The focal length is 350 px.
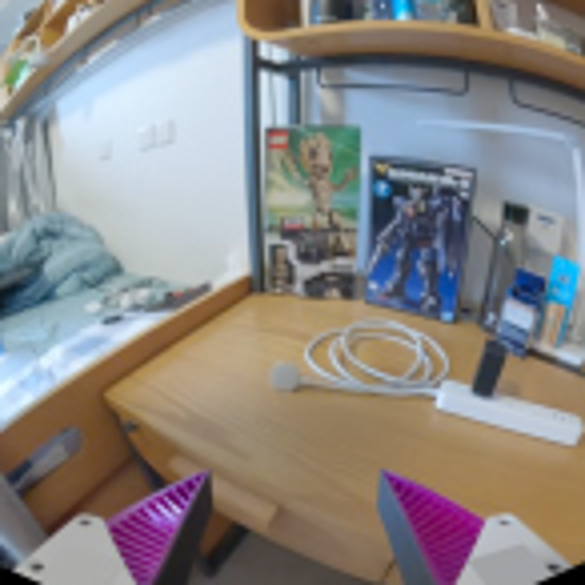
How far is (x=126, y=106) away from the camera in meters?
1.100

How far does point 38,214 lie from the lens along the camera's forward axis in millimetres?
1430

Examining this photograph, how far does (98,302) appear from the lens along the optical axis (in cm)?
110.2

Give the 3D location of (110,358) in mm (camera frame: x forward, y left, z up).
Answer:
(486, 284, -95)

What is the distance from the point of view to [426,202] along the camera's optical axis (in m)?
0.571

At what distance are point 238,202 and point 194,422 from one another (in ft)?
2.410

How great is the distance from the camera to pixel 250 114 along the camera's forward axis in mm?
628

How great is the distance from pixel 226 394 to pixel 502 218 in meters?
0.552

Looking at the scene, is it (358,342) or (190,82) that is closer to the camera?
(358,342)

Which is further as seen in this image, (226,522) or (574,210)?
(226,522)

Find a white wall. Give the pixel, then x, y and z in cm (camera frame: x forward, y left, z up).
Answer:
(182,114), at (99.0, 34.8, 59.0)

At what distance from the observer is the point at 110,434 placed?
495 mm

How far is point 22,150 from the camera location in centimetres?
138.6

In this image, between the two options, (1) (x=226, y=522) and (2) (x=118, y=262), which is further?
(2) (x=118, y=262)

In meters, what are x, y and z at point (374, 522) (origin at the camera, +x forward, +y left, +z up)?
(0.273, -0.080, -0.215)

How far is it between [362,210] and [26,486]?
79.2 cm

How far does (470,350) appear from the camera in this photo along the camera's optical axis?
1.795ft

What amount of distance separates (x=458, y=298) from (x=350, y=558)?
485 mm
